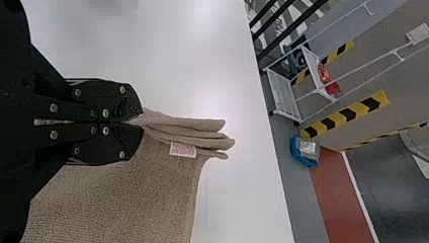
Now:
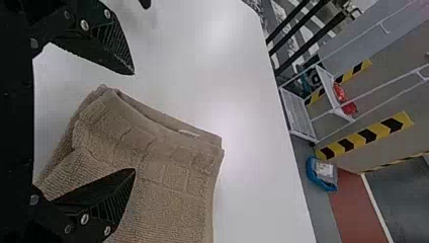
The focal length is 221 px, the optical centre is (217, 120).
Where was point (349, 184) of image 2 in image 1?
[330, 161]
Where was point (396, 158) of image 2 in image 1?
[373, 136]
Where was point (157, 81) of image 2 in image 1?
[139, 59]
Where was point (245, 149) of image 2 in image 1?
[222, 122]
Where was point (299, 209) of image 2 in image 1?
[271, 174]
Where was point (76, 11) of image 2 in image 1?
moved
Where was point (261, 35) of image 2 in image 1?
[243, 15]
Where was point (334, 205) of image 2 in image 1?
[315, 179]
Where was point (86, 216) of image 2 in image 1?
moved
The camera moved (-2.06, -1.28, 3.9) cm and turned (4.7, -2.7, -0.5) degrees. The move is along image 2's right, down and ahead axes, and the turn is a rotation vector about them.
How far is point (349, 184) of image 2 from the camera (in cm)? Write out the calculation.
Match in image 1: (330, 161)
Lens distortion: small
Corrected for the turn = (330, 161) rotated by (-4.7, 2.7, 0.5) degrees = (345, 183)
Disparity in x = 345 - 349 = -4 px, too small to triangulate
Depth ≈ 234.1 cm
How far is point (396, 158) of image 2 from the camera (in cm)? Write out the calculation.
Match in image 1: (373, 136)
Lens distortion: small
Corrected for the turn = (373, 136) rotated by (-4.7, 2.7, 0.5) degrees = (391, 157)
Disparity in x = 391 - 396 = -5 px, too small to triangulate
Depth ≈ 206.6 cm
